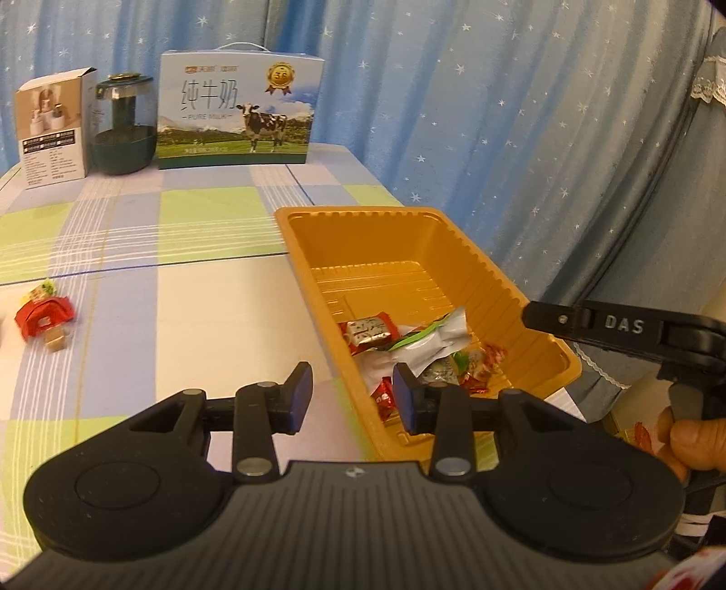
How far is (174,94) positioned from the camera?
41.7cm

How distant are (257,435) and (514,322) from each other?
11.99 inches

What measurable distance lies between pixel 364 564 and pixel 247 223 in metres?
0.42

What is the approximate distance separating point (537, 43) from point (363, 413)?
0.97m

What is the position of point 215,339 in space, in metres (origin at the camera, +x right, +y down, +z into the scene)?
(-0.122, 0.046, 0.278)

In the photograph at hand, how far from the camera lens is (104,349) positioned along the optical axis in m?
0.23

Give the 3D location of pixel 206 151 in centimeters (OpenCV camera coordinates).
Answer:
(-25.1, -23.0, 50.4)

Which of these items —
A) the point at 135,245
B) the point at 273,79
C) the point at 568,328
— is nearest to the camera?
the point at 568,328

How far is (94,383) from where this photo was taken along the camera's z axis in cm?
20.8

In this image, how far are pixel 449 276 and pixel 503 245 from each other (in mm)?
786

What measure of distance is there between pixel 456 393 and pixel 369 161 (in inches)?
31.43

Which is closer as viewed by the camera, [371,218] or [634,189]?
[371,218]

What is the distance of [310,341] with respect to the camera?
11.94 inches

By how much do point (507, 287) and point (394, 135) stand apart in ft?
1.94

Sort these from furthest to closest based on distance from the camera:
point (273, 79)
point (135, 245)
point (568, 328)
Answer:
1. point (273, 79)
2. point (135, 245)
3. point (568, 328)

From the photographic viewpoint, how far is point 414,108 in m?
0.74

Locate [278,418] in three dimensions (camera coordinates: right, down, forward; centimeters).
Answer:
(-2.1, 3.7, 8.9)

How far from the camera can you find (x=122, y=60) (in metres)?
0.54

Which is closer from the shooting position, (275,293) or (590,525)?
(590,525)

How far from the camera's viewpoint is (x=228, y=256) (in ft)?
1.19

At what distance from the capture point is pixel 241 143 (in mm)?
525

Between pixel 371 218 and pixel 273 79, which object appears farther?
pixel 273 79

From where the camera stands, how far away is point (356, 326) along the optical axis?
28.8cm
